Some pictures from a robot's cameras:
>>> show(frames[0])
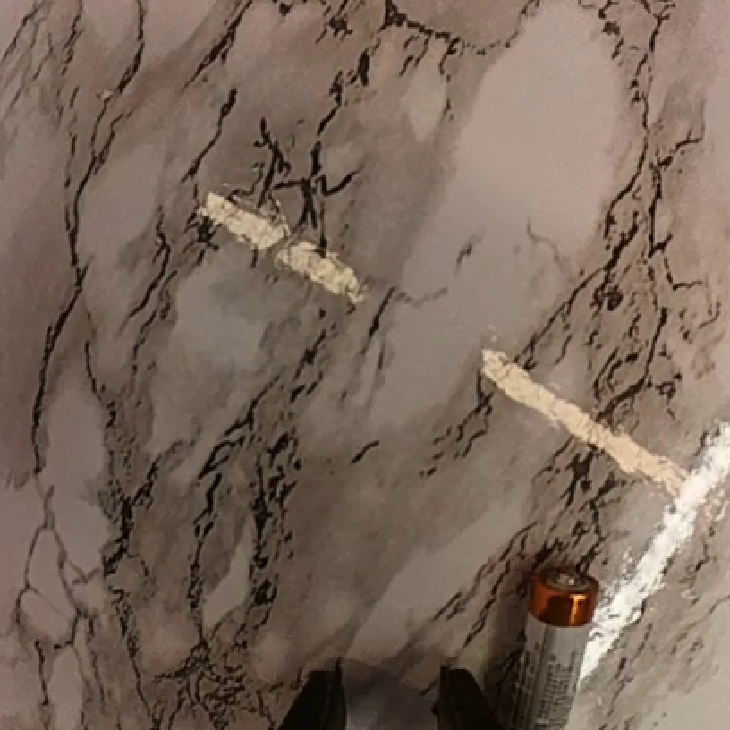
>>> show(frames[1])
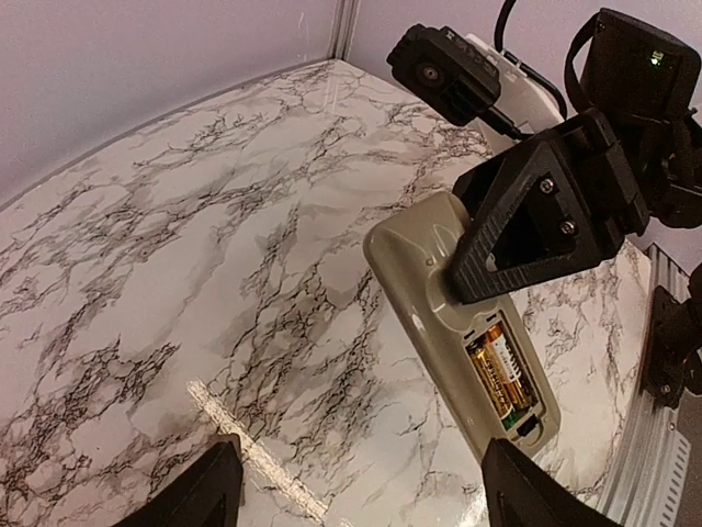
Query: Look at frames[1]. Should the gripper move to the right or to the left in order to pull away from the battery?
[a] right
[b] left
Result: b
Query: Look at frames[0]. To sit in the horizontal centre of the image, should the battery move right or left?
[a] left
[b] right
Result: a
